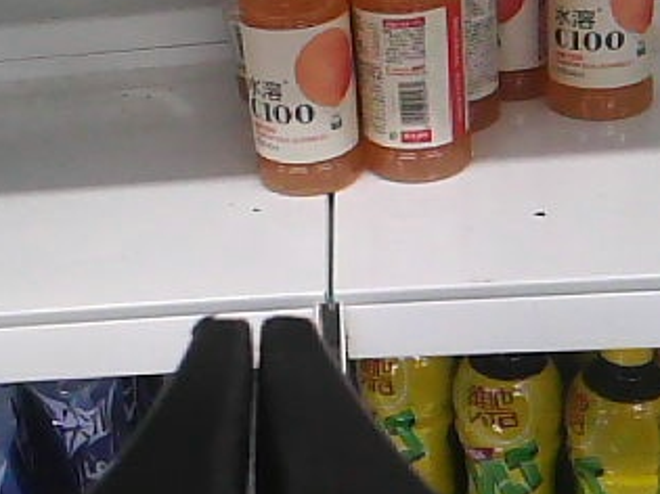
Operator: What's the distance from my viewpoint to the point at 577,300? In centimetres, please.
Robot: 50.0 cm
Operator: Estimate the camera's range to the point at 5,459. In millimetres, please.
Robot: 675 mm
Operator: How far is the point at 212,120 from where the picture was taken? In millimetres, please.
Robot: 710 mm
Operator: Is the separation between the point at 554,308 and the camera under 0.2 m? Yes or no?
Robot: no
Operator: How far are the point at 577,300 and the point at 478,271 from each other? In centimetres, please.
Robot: 4.8 cm
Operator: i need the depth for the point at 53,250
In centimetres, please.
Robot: 57.5 cm
